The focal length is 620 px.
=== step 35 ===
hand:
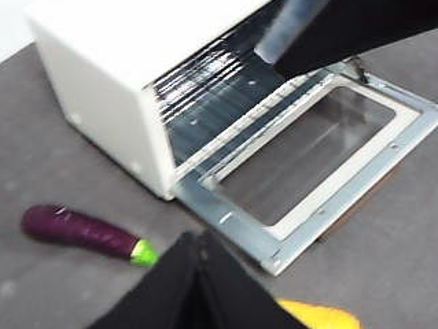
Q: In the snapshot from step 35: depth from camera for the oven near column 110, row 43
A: 597 millimeters
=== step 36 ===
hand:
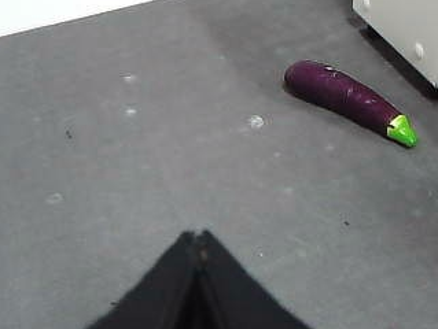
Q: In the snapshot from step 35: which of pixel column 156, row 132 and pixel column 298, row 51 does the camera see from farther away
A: pixel column 156, row 132
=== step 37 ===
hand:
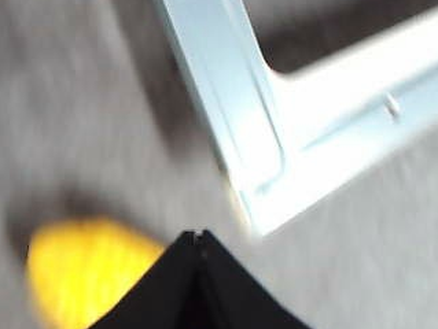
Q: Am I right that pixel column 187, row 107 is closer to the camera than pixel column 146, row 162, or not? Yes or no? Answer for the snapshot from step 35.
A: no
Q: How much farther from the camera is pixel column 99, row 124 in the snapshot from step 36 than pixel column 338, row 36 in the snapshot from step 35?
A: 421 millimeters
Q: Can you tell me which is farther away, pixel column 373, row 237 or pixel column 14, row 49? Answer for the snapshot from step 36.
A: pixel column 14, row 49
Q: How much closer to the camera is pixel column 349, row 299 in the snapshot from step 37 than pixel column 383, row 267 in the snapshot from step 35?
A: 341 millimeters
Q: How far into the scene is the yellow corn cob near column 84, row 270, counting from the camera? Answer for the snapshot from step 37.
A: 189 millimeters
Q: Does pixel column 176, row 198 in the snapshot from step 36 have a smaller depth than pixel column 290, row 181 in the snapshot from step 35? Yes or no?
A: yes
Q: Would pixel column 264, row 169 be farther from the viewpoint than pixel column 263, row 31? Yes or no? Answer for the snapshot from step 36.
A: no
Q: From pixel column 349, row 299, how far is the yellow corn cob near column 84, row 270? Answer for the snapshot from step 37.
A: 152 millimeters
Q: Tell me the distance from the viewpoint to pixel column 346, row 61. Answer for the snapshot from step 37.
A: 241 millimeters
